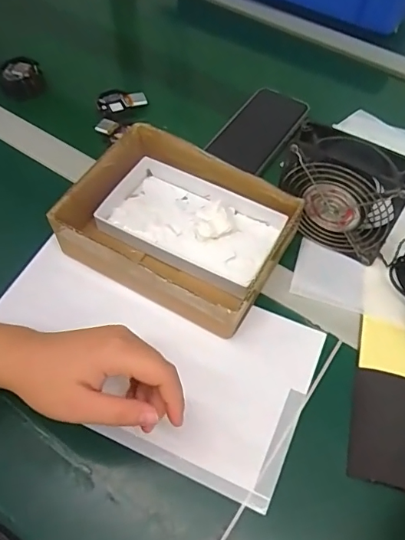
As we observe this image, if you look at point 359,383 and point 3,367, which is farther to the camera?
point 359,383

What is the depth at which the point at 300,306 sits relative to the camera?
0.45 metres

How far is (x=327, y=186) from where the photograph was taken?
44.0 centimetres

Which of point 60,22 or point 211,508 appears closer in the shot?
point 211,508

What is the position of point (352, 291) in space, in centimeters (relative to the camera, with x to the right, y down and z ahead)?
(15.2, 2.2, 46.8)

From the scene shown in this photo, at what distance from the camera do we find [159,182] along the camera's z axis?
1.710 feet

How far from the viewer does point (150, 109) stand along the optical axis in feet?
2.07

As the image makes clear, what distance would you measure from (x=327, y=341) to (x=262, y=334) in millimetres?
61

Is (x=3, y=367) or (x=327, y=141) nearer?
(x=3, y=367)

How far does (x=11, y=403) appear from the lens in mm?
392

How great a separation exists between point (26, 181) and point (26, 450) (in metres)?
0.32

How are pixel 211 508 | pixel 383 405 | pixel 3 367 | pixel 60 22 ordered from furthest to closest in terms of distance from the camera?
1. pixel 60 22
2. pixel 383 405
3. pixel 211 508
4. pixel 3 367

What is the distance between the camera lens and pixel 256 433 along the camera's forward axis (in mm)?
389

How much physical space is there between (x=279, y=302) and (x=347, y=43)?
18.71 inches

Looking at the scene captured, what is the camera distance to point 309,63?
80.5 cm

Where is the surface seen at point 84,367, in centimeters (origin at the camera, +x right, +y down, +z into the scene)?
(-7.8, 6.5, 31.1)

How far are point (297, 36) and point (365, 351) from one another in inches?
21.65

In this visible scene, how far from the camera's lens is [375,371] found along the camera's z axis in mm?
417

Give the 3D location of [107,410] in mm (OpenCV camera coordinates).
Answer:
(-63, 94, 314)

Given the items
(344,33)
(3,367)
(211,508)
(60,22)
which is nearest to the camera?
(3,367)

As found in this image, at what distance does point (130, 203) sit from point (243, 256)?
0.457ft

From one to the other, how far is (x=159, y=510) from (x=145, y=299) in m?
0.18

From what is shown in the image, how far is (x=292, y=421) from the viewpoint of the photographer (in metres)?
0.40
